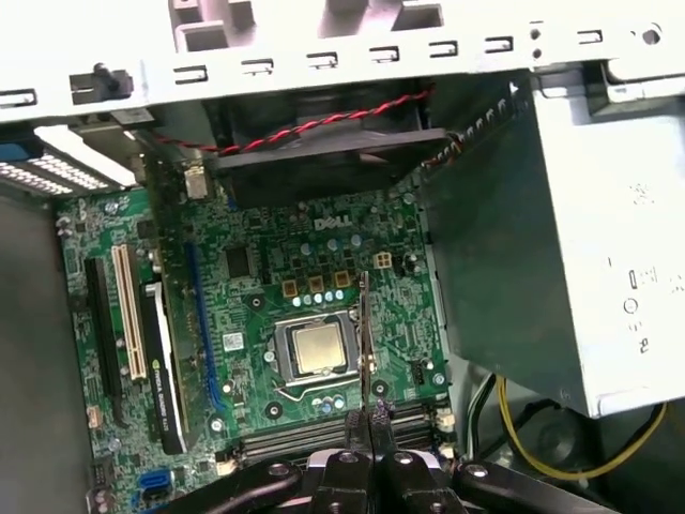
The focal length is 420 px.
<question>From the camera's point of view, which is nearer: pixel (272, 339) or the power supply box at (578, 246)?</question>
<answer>The power supply box at (578, 246)</answer>
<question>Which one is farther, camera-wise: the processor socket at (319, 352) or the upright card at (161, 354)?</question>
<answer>The processor socket</answer>
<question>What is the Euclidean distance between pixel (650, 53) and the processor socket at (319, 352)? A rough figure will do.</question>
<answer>Around 23 cm</answer>
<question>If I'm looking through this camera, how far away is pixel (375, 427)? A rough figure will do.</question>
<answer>Around 14 cm</answer>
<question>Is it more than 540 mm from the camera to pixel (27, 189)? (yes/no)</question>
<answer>No</answer>
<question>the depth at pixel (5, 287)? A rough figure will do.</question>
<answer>Around 22 cm</answer>
